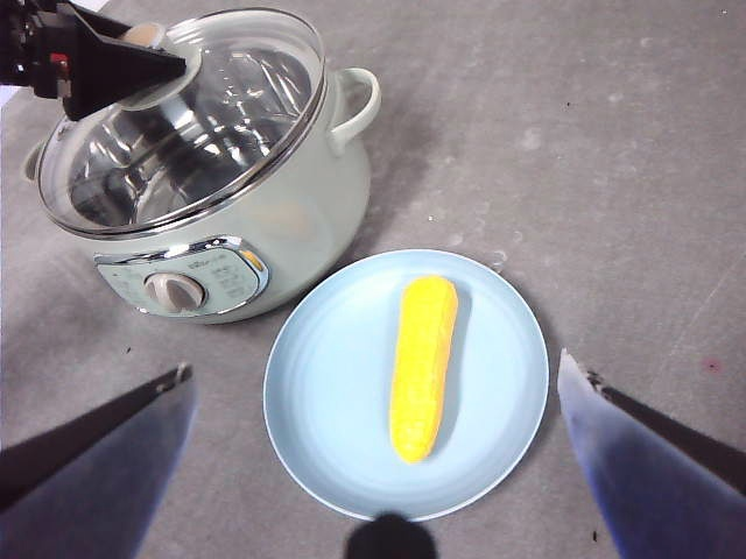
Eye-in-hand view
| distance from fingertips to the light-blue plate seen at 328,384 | 10.4 inches |
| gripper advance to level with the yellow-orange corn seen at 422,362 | 7.5 inches |
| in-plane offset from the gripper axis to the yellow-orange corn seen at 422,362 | right 1.1 inches and down 4.2 inches |
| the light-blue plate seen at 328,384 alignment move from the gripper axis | left 1.6 inches and down 5.6 inches |
